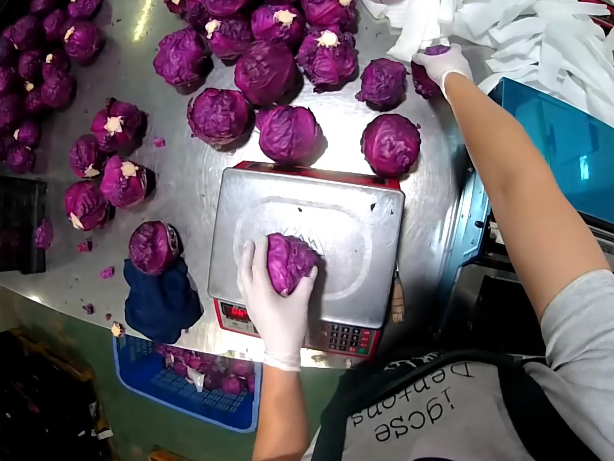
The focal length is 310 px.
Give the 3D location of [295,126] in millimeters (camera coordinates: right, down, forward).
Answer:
(-19, -169, 492)

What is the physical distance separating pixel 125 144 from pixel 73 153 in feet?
0.503

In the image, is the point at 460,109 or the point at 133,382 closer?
the point at 460,109

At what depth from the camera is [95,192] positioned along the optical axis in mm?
587

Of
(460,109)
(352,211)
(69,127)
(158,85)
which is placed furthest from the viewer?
(69,127)

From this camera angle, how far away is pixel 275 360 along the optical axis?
0.384m

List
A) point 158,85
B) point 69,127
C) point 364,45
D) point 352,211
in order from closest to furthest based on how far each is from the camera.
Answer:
point 352,211
point 364,45
point 158,85
point 69,127

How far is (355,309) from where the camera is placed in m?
0.472

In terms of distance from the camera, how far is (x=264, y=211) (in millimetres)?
493

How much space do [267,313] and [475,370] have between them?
25.2 cm

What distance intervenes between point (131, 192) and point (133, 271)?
189 mm

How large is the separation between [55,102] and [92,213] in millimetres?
427

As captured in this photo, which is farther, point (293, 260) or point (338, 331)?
point (338, 331)

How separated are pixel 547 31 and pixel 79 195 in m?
1.086

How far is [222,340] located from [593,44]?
1102mm

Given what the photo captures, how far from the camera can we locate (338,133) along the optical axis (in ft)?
1.891

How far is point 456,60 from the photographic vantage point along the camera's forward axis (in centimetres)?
41.6

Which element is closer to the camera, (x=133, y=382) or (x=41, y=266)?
(x=41, y=266)

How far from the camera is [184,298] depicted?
60.7cm

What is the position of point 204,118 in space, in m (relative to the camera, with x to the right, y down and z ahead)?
(-0.184, -0.197, 0.509)

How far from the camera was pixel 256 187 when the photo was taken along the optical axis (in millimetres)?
495

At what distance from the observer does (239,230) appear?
1.655 feet

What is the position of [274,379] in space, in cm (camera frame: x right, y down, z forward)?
(-4.5, 19.6, 38.0)
